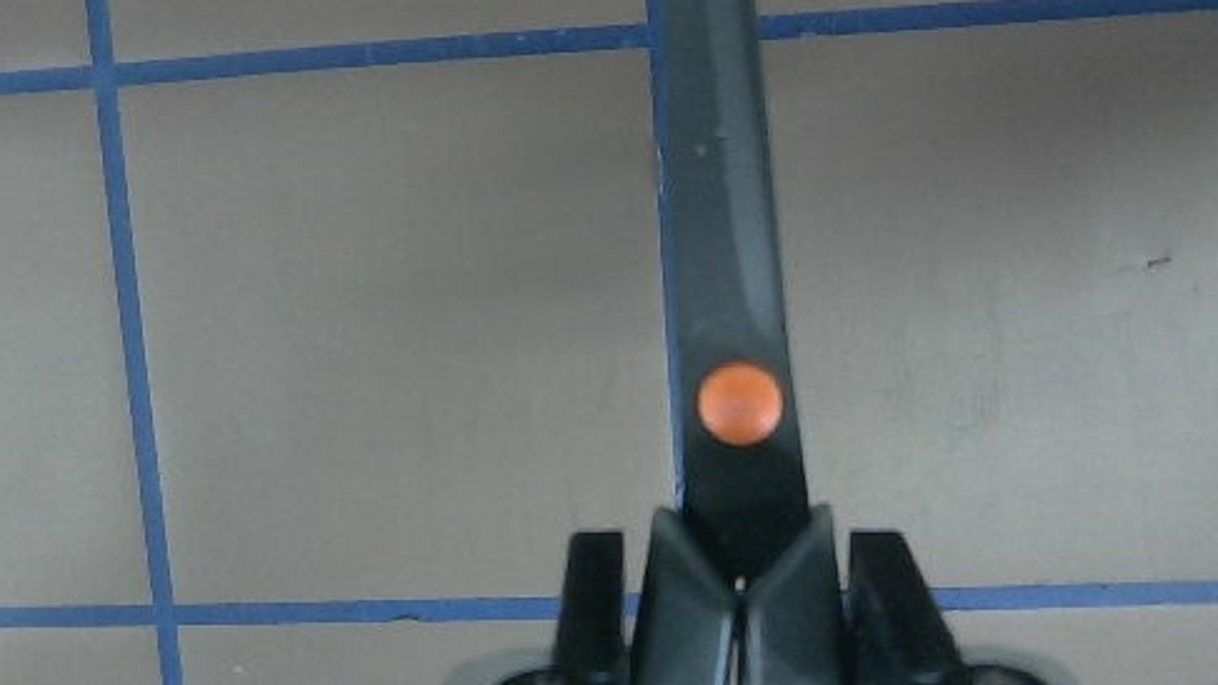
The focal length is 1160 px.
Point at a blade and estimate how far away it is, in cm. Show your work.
Position in the image: (746, 511)
Edge pixels: (662, 141), (766, 130)
Apparent size = sqrt((766 - 662)**2 + (141 - 130)**2) = 105 px
True size ~ 1.3 cm
Distance = focal length * true size / apparent size = 1160 * 1.3 / 105 = 14.4 cm
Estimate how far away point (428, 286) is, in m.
0.493
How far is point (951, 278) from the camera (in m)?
0.472
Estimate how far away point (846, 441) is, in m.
0.480
